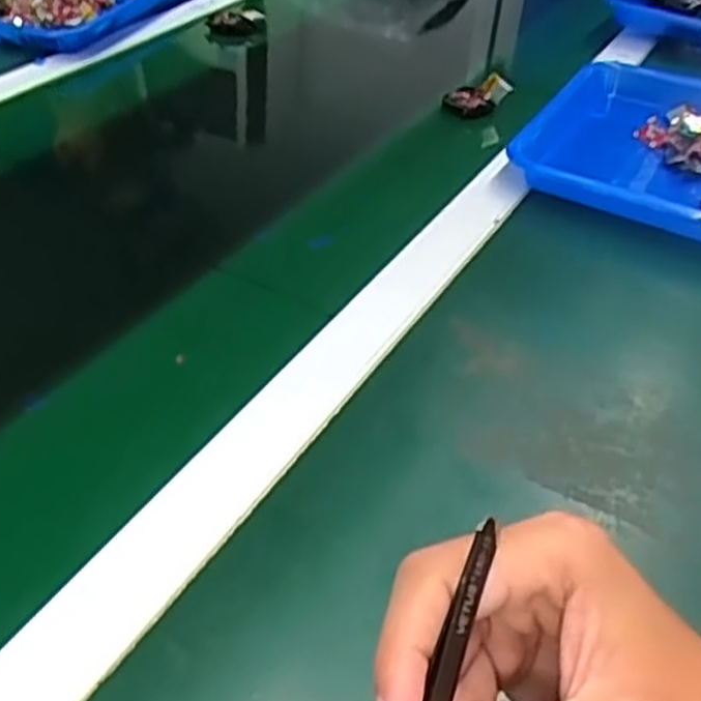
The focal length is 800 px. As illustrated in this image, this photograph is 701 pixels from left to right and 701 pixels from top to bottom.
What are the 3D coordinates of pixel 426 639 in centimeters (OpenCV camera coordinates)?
(2.0, 7.7, 22.0)

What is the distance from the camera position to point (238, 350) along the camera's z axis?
0.459m

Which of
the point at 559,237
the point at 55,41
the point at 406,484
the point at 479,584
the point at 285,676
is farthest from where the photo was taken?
the point at 55,41

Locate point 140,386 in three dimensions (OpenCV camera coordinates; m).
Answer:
(-0.114, 0.020, 0.427)

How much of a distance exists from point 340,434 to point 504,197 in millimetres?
283

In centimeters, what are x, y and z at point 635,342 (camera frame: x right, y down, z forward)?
(17.2, -0.5, 50.2)

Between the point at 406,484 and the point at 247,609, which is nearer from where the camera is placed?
the point at 247,609

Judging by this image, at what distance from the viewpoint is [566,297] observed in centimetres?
53.7

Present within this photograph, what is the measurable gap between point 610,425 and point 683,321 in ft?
0.447

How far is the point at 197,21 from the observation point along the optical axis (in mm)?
870

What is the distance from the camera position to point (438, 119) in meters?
0.714

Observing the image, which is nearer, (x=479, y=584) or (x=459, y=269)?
(x=479, y=584)

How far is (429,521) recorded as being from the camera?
0.377 m

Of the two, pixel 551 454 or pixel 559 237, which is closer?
pixel 551 454

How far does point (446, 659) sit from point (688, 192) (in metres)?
0.498

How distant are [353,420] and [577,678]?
19.7cm

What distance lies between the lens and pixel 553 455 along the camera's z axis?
41.3 centimetres

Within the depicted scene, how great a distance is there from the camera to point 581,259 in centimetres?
57.6

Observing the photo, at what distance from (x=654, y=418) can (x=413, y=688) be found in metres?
0.269

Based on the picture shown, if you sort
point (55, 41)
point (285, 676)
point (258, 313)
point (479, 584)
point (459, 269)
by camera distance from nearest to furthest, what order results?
point (479, 584), point (285, 676), point (258, 313), point (459, 269), point (55, 41)

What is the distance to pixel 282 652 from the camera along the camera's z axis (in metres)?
0.318

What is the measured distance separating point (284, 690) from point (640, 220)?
417 millimetres

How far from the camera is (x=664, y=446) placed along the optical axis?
42.2cm
